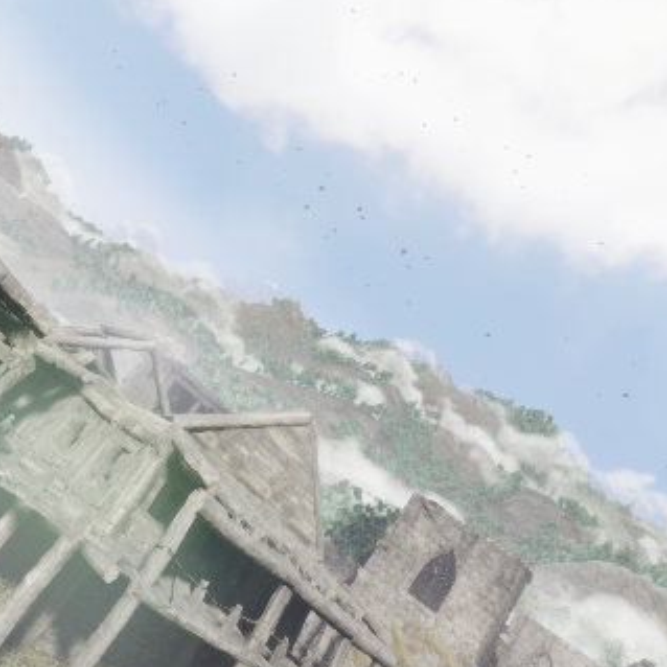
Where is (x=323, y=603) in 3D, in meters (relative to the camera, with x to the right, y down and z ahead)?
(-0.48, 7.57, 19.69)

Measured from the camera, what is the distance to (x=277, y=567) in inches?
695

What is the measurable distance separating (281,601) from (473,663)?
17.0 m

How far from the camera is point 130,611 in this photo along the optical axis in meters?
14.2

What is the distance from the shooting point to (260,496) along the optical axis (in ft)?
67.1

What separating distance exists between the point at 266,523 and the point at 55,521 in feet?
23.6

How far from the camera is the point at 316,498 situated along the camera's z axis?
22174 millimetres

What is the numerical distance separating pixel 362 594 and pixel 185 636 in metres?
16.6

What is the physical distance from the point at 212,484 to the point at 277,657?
245 inches

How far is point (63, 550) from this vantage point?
12.7 m

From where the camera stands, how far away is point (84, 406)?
770 inches

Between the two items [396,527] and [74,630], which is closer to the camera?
[74,630]

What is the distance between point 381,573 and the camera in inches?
1344

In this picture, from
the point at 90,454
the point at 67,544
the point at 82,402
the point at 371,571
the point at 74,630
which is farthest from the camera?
the point at 371,571

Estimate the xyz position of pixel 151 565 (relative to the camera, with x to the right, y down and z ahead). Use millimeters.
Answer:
(-4076, 5085, 14595)

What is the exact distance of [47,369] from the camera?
2055 centimetres

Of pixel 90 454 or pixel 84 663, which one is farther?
pixel 90 454

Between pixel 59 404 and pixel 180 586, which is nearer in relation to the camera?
pixel 180 586

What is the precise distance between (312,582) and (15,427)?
402 inches

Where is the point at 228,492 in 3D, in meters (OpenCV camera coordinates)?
(-2.74, 3.97, 16.90)

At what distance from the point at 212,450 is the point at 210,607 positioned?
4249mm

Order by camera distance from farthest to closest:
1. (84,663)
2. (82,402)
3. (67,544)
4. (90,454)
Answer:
(82,402)
(90,454)
(84,663)
(67,544)

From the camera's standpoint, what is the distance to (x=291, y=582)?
18159 millimetres
